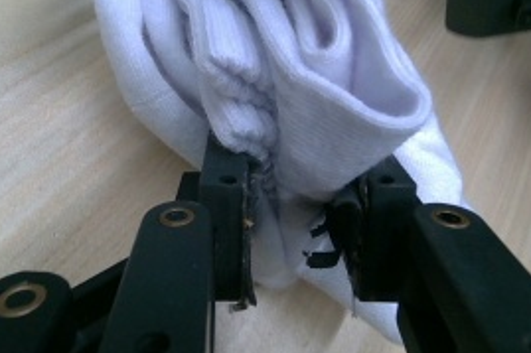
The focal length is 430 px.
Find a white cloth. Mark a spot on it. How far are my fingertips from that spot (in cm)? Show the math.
Where the fingertips would meet: at (286, 158), depth: about 11.4 cm
White cloth: at (257, 56), depth: about 8.2 cm
Ahead = object depth - fingertip depth = 8.2 - 11.4 = -3.2 cm
Right of the fingertips: about -0.8 cm
Down from the fingertips: about -2.2 cm
Total distance = sqrt(ahead^2 + right^2 + down^2) = sqrt((-3.2)^2 + (-0.8)^2 + (-2.2)^2) = 4.0 cm
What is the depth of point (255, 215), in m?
0.093
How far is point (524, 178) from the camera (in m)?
0.180
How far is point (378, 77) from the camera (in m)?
0.080
